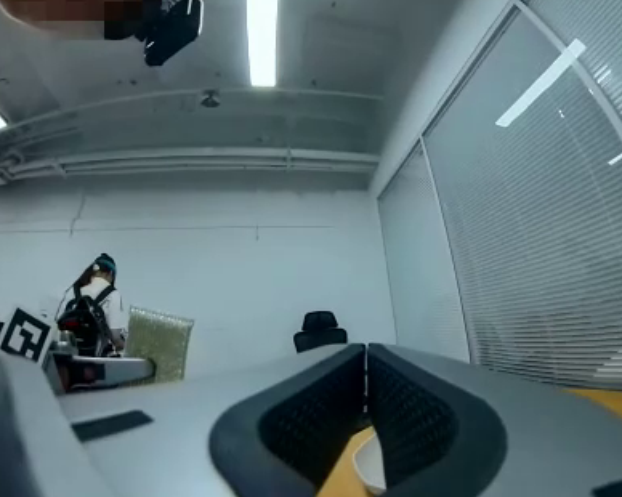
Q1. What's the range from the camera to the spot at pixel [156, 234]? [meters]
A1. 2.766 meters

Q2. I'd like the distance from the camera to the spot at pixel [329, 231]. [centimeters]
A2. 279.8 centimeters

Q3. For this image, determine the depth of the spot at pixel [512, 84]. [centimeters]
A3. 72.5 centimeters

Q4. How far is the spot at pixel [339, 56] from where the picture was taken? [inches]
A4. 86.4 inches

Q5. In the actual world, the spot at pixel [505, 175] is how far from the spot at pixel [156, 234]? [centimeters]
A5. 335.7 centimeters

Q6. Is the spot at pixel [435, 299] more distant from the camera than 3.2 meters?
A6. nope

